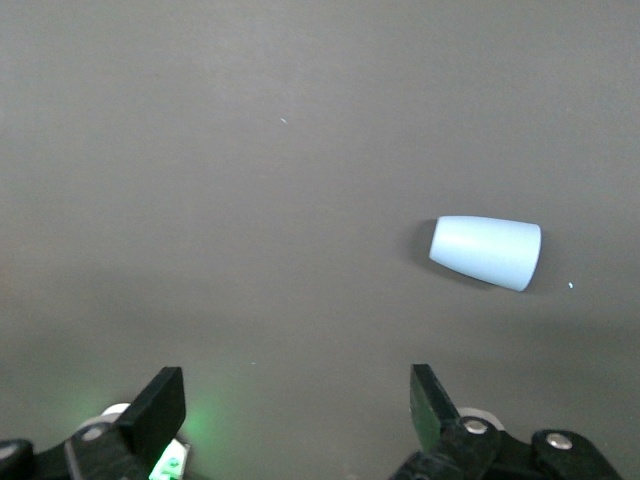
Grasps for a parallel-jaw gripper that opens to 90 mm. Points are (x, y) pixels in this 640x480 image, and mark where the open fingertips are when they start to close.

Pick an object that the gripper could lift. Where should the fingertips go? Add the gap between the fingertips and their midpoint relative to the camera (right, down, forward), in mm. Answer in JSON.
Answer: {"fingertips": [[468, 284], [490, 210]], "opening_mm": 89, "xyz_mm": [180, 5, 446]}

